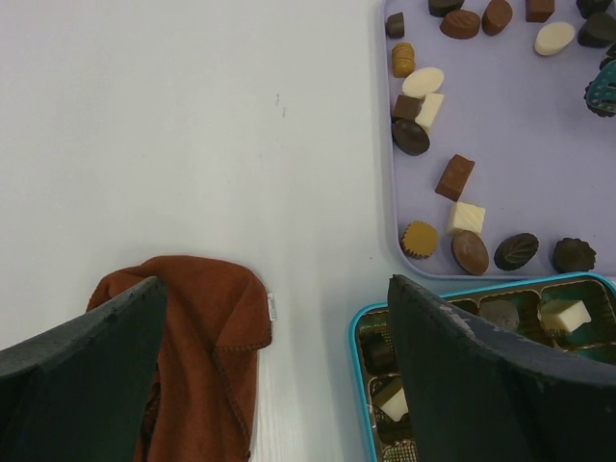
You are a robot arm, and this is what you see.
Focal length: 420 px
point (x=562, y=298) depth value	30.6 cm
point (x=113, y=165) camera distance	39.4 cm
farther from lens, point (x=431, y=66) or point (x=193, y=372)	point (x=431, y=66)
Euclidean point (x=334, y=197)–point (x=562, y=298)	18.9 cm
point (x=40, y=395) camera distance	6.7 cm
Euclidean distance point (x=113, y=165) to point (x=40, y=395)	37.0 cm
